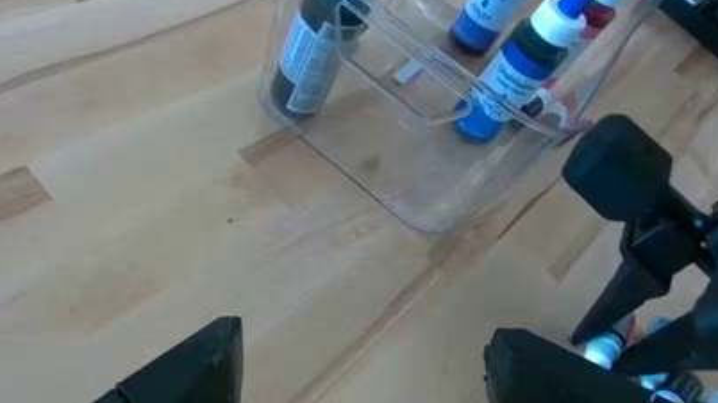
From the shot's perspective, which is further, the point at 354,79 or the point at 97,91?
the point at 354,79

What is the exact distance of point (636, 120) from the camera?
1.661ft

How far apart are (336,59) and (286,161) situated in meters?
0.06

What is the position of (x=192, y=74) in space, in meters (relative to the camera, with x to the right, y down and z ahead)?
(-0.098, -0.074, 0.337)

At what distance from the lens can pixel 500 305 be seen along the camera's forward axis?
333 millimetres

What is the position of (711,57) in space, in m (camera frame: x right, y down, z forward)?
(0.367, -0.149, 0.641)

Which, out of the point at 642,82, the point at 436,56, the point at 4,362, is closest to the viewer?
the point at 4,362

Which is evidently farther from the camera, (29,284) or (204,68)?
(204,68)

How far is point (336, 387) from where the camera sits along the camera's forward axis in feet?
0.87

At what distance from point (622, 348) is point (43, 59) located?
13.95 inches

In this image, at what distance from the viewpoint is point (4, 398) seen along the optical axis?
207 millimetres

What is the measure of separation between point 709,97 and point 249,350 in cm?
53.6

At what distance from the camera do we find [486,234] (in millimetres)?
360

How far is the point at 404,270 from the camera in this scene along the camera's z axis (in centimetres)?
31.8

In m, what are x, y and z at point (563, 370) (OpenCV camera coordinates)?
(0.030, 0.025, 0.085)

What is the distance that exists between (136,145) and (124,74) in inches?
1.94

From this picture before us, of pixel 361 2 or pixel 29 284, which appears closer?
pixel 29 284

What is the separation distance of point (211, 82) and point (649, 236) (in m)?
0.24

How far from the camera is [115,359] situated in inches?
9.09

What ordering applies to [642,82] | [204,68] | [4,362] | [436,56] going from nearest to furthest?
1. [4,362]
2. [436,56]
3. [204,68]
4. [642,82]

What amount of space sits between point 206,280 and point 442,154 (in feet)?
0.60

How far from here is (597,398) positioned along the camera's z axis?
76 millimetres

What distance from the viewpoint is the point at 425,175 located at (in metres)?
0.37
